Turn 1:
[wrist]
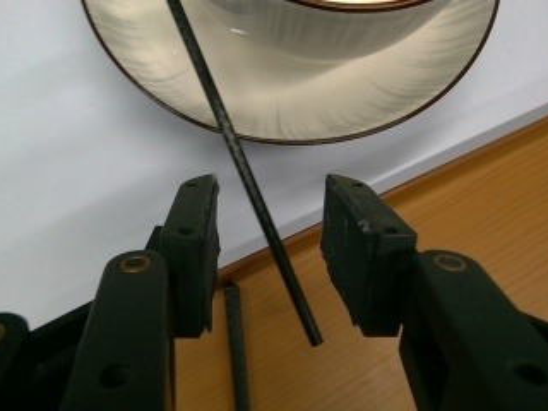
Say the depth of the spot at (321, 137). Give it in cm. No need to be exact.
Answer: Approximately 14 cm
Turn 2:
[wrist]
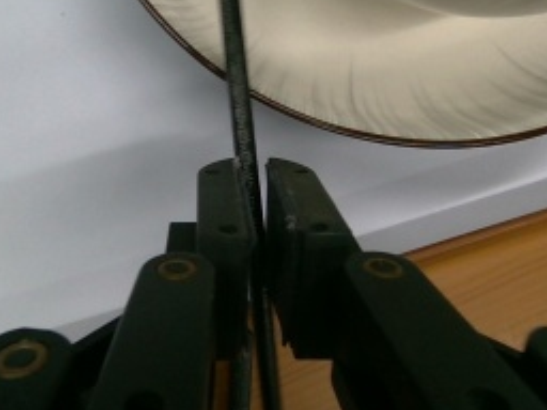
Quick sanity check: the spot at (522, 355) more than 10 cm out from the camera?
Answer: No
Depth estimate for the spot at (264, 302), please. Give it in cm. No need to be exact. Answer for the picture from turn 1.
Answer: Approximately 15 cm
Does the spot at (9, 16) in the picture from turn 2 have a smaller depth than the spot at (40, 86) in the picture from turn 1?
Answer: Yes
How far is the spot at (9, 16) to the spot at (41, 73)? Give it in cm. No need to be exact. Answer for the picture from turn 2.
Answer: Approximately 2 cm
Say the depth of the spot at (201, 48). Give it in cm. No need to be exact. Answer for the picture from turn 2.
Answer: Approximately 11 cm
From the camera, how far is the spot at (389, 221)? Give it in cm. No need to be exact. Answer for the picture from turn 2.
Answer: Approximately 14 cm
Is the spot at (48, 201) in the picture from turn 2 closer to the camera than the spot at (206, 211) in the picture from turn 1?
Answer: No
